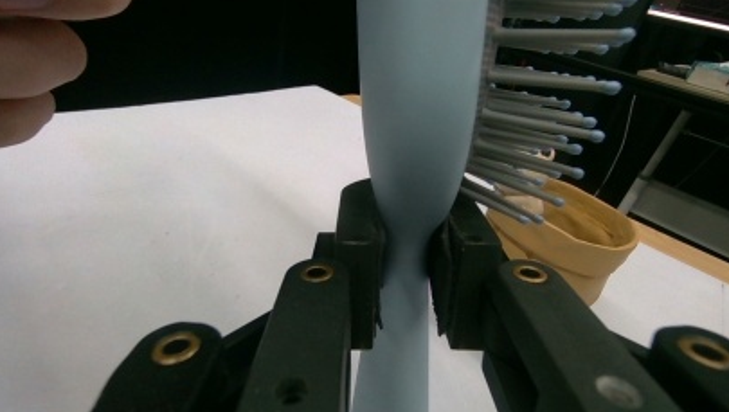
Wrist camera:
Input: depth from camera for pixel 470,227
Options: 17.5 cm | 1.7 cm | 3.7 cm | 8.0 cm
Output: 8.0 cm
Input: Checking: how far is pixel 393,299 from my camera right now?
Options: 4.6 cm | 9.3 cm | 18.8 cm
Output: 9.3 cm
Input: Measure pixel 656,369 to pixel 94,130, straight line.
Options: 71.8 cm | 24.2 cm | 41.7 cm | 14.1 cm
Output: 41.7 cm
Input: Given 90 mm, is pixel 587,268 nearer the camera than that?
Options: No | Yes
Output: No
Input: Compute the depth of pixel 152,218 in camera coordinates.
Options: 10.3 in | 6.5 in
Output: 10.3 in
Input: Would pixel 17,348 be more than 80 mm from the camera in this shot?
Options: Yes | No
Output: Yes
